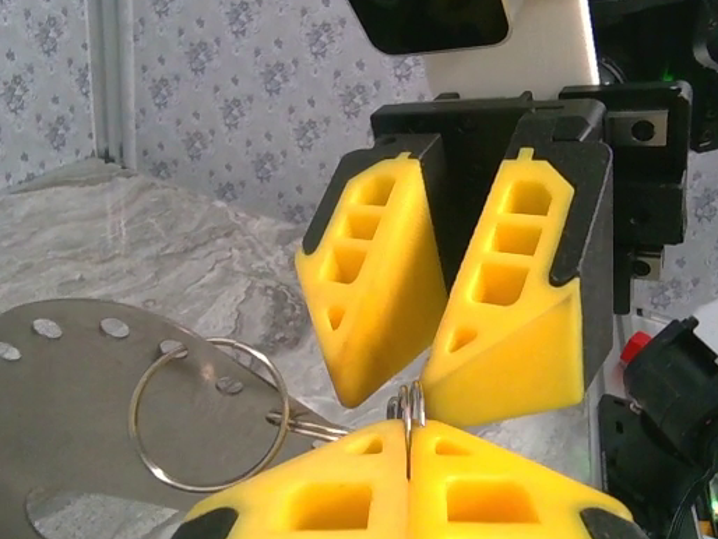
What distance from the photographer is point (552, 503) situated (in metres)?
0.064

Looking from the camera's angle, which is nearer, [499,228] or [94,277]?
[499,228]

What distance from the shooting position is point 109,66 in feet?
2.607

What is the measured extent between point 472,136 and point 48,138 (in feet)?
2.540

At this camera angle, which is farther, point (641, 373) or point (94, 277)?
point (94, 277)

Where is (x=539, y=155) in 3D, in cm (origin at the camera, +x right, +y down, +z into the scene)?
(4.3, -2.7, 12.7)

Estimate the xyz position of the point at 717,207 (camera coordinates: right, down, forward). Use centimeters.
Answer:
(42.4, -7.3, 61.4)

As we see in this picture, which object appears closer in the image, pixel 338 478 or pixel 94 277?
pixel 338 478

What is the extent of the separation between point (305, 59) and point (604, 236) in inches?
26.25

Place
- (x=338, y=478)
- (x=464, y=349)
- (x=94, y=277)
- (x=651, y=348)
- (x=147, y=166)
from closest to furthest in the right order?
(x=338, y=478) → (x=464, y=349) → (x=651, y=348) → (x=94, y=277) → (x=147, y=166)

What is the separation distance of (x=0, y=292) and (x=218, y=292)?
19.5 cm

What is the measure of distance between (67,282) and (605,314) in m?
0.552

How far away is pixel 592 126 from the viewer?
0.129 metres

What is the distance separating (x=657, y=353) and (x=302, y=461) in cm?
39.1

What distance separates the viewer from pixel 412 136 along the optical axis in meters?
0.157

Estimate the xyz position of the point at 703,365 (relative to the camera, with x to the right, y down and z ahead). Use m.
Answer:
(0.242, 0.068, 0.369)

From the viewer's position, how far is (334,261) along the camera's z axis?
0.138 m

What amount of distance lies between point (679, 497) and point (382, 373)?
1.292 ft

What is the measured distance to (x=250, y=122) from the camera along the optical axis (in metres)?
0.786

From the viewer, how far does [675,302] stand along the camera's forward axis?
26.94 inches

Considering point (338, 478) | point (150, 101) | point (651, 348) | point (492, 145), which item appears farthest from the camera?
point (150, 101)

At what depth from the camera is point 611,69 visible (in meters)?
0.185

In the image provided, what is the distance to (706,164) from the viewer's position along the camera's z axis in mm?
598
